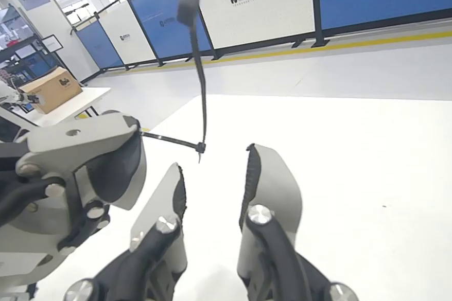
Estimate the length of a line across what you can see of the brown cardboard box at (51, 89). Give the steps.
Real span ≈ 20.4 cm
Endpoints: (43, 76), (61, 104)
Span in pixels = √((61 - 43)² + (104 - 76)²) = 33 px
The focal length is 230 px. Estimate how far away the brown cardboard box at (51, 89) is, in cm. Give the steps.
Distance = focal length · real span / span in pixels = 230 · 20.4 / 33 = 142.2 cm
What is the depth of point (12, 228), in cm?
11.0
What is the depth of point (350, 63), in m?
1.760
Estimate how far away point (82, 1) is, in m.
4.524
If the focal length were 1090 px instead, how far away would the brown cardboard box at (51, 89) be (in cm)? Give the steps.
Distance = focal length · real span / span in pixels = 1090 · 20.4 / 33 = 673.8 cm
